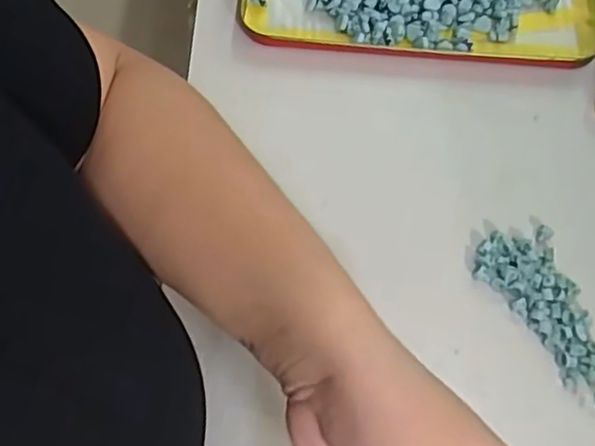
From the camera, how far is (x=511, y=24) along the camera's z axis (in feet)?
1.50

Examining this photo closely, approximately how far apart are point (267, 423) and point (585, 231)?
20.9cm

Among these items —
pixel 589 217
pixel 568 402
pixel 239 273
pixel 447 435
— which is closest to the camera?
pixel 447 435

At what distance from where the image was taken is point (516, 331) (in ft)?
1.23

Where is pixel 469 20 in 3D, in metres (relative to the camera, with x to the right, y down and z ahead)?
(0.116, -0.139, 0.456)

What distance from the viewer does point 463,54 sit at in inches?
17.61

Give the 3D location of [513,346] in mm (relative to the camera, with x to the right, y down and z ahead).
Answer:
(110, 62, 371)

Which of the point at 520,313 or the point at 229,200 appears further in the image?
the point at 520,313

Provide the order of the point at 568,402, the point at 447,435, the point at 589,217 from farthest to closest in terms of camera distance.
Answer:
the point at 589,217
the point at 568,402
the point at 447,435

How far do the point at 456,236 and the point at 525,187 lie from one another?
0.05 meters

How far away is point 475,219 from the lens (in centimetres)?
39.6

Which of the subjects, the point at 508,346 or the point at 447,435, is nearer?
the point at 447,435

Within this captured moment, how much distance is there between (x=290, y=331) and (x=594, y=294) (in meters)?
0.19

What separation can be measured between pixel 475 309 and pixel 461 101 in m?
0.13

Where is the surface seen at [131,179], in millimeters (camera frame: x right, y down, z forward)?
(-80, -21, 313)

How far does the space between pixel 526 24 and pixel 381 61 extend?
0.11m

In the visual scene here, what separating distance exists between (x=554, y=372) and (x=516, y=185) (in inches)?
4.13

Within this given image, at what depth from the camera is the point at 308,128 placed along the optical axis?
1.379ft

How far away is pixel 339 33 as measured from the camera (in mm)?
447

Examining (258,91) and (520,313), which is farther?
(258,91)

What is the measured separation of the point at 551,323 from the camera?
1.221ft

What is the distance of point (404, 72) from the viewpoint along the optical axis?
0.44 meters

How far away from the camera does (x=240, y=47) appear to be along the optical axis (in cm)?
45.2
